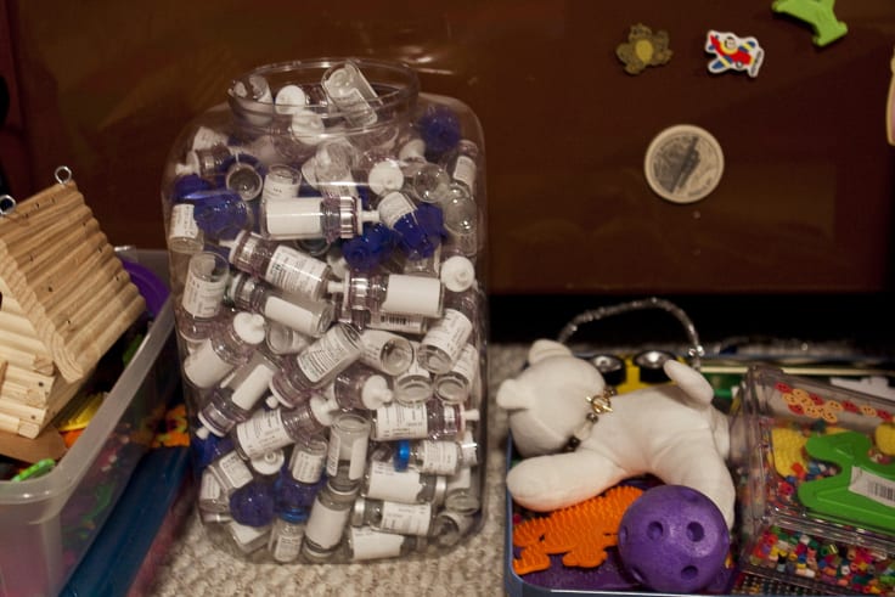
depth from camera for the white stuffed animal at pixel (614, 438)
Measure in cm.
84.8 centimeters from the camera.
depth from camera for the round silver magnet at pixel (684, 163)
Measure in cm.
89.3 centimeters from the camera.
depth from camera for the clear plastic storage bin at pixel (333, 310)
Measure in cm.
80.5 centimeters from the camera.
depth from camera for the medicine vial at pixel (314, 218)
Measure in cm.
78.7 centimeters from the camera.
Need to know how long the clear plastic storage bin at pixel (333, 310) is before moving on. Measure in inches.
close to 10.4 inches
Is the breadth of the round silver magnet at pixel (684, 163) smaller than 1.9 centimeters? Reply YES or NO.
NO.
